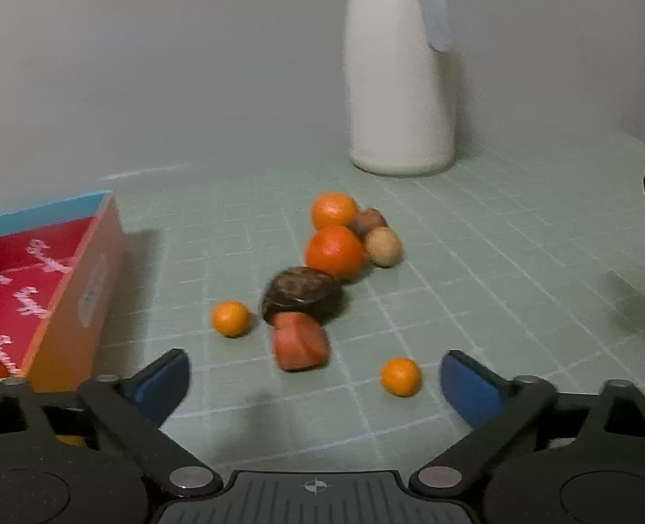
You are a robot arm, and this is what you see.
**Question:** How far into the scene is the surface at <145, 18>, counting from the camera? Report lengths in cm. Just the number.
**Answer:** 42.4

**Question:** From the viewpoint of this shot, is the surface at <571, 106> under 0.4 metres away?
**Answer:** no

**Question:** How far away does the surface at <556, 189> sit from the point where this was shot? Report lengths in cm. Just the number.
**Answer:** 41.0

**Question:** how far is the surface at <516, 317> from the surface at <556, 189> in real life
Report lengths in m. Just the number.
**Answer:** 0.247

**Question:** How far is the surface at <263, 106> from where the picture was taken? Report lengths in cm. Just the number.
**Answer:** 51.2

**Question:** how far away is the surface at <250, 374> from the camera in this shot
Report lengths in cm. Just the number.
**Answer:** 21.7

